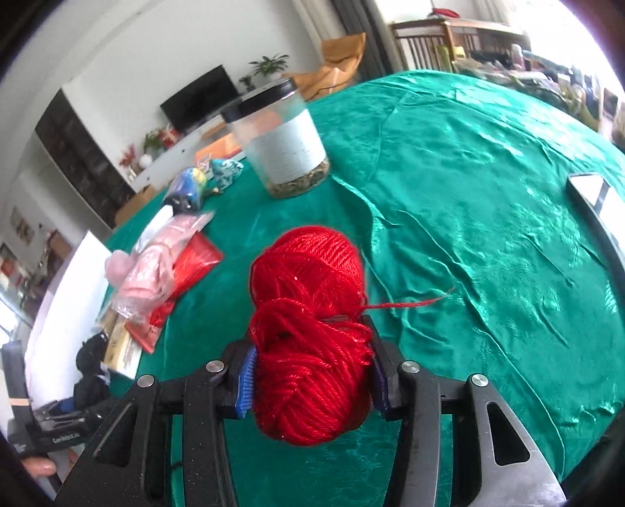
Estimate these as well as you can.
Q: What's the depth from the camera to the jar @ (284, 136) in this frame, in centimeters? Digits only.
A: 20.6
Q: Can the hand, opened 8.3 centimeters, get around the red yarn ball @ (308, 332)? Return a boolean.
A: True
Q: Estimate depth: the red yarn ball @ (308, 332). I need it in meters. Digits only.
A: 0.091
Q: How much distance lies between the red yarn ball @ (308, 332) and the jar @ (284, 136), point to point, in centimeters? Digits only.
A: 18.6
